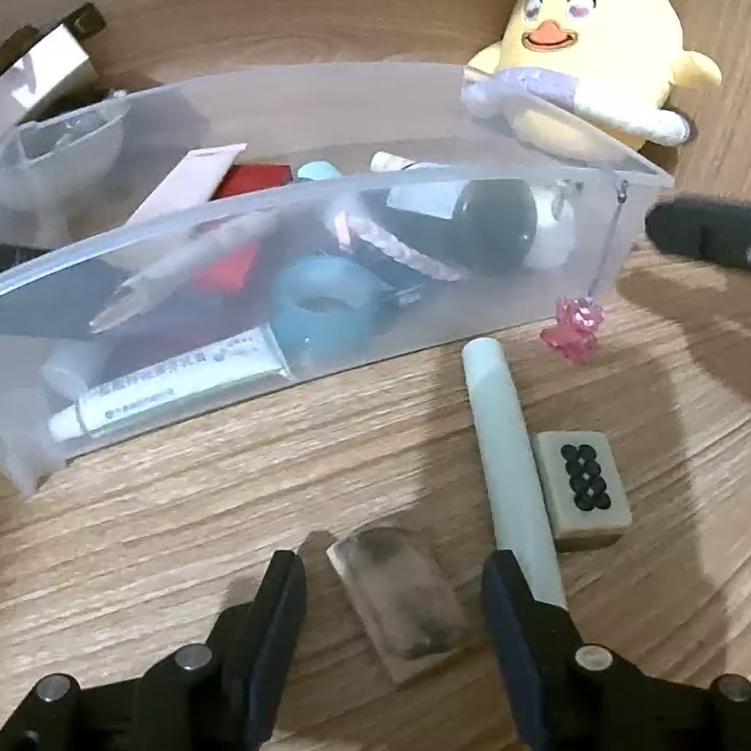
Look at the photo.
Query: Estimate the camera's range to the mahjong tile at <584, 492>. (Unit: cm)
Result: approx. 13.5 centimetres
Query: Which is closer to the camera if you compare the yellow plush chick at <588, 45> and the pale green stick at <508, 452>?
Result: the pale green stick
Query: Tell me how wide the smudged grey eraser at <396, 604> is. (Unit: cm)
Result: approx. 2.5 centimetres
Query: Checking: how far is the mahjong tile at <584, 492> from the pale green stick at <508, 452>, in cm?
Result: approx. 2.5 centimetres
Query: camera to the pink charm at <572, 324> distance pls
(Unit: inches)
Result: approx. 7.2 inches
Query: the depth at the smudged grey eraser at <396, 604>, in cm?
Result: approx. 11.7 centimetres
